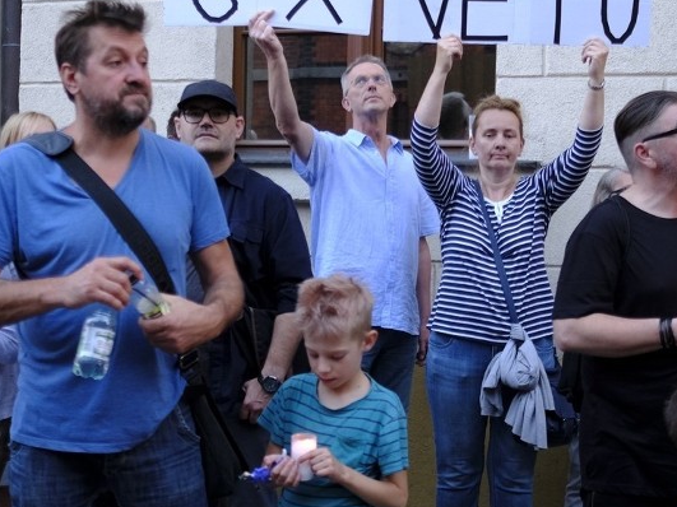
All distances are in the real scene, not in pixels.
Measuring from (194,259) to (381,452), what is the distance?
74 centimetres

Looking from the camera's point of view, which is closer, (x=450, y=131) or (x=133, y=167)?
(x=133, y=167)

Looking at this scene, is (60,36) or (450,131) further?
(450,131)

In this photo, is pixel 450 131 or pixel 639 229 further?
pixel 450 131

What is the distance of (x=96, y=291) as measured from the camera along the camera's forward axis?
2.66 metres

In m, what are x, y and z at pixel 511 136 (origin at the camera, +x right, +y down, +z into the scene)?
(0.69, -0.47, 4.66)

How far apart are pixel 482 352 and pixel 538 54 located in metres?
1.91

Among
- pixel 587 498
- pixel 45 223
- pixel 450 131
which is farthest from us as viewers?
pixel 450 131

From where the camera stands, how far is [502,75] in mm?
5923

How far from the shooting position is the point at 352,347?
325 centimetres

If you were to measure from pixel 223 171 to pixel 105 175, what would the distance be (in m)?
1.23

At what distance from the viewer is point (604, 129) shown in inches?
223

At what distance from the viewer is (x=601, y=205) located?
3.40m

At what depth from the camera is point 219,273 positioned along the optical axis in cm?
317

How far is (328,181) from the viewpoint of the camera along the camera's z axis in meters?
4.92

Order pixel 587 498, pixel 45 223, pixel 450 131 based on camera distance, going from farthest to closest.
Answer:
pixel 450 131 > pixel 587 498 > pixel 45 223

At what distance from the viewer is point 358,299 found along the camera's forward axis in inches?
129

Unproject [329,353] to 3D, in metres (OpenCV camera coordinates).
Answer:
(-0.02, 0.28, 3.23)

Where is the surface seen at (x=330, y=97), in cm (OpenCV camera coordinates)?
(-4, -88, 660)

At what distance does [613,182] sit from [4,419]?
2732mm

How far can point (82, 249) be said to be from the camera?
2.87 m

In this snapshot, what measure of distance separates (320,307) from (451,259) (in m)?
1.53

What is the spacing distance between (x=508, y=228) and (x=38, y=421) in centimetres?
226
